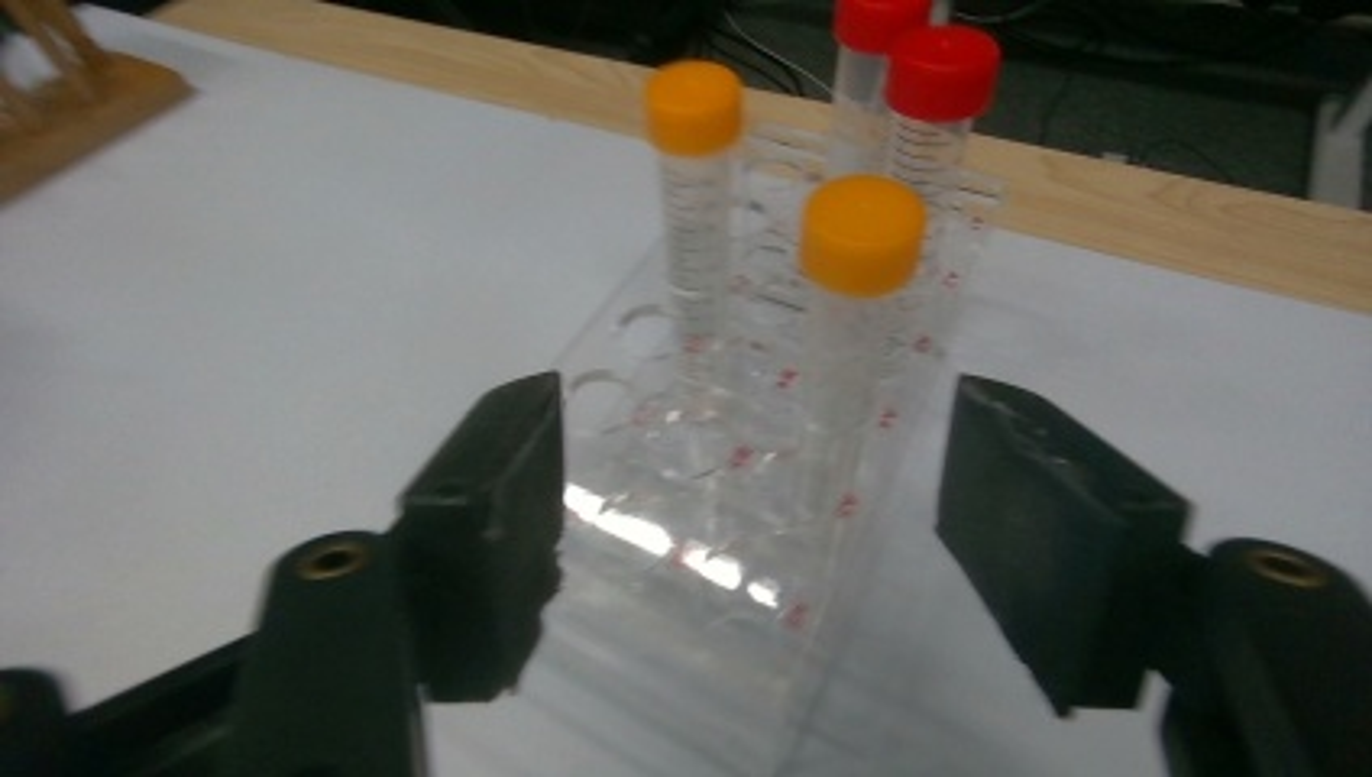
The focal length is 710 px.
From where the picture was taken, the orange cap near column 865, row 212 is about 117 millimeters away.
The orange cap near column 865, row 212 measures 19 millimeters across.
